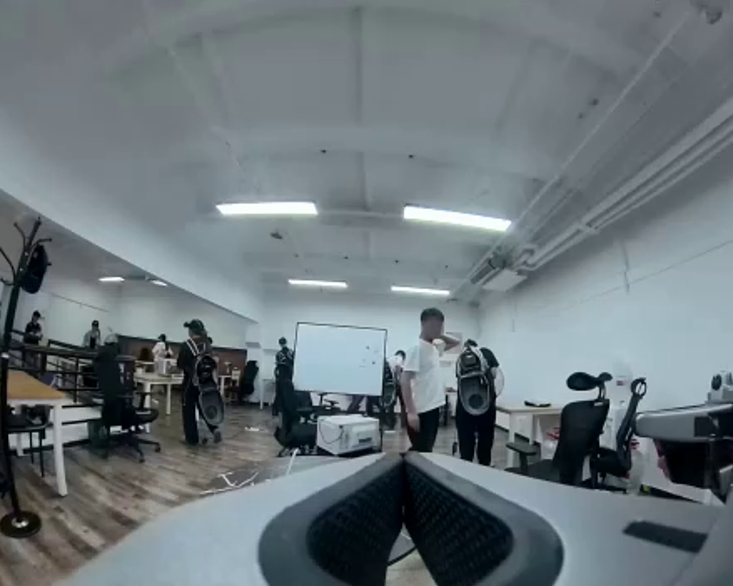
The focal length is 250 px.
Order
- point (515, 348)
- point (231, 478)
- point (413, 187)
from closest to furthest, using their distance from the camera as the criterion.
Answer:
1. point (231, 478)
2. point (413, 187)
3. point (515, 348)

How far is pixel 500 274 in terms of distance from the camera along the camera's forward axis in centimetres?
412.3

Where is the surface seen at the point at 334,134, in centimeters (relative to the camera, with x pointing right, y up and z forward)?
(-39.9, 185.7, 278.0)

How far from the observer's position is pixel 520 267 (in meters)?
3.708

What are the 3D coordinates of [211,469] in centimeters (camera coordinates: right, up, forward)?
(-166.6, -174.1, 203.3)

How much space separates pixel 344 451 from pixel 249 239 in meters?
4.541

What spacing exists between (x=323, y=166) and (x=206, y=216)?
7.711 ft

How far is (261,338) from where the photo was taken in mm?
6106

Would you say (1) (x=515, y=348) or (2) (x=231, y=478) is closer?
(2) (x=231, y=478)

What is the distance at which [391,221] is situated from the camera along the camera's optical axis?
4050 mm

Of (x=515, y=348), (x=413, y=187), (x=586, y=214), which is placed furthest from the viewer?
(x=515, y=348)

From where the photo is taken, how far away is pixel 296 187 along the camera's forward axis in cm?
369.8

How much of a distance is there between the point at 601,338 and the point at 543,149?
240.1 cm

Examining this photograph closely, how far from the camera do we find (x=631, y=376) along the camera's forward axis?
1.688m

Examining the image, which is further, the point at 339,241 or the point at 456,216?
the point at 339,241

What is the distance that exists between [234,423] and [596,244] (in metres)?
6.416

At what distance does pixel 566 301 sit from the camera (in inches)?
120.27

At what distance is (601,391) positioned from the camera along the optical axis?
3.562 ft

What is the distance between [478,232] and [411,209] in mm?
1923

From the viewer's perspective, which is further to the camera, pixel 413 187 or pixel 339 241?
pixel 339 241

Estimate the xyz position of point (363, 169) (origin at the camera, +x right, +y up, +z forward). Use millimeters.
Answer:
(-68, 1662, 3292)

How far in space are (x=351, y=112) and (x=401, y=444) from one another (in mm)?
4616

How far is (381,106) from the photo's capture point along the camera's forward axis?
2433 mm
